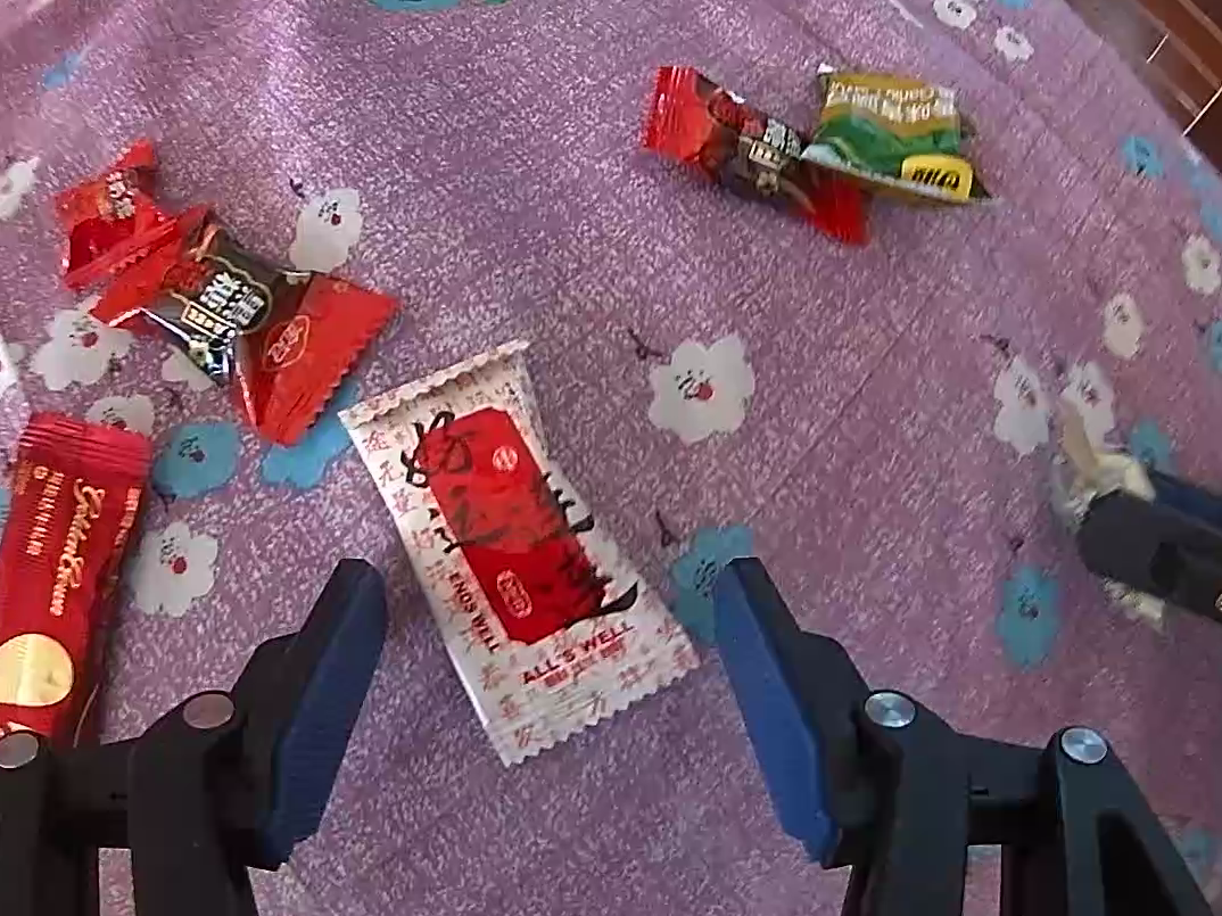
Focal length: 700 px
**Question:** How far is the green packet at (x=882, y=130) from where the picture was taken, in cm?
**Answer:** 15.9cm.

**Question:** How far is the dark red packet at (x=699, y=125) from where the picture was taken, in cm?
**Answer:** 15.9cm.

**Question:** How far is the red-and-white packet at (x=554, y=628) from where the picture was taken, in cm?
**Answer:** 12.4cm.

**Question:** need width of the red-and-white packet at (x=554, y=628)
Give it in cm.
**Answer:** 3.4cm.

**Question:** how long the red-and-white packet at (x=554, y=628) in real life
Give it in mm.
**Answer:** 73mm.

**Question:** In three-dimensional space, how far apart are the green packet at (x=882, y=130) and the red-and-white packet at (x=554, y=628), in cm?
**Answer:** 14.4cm.

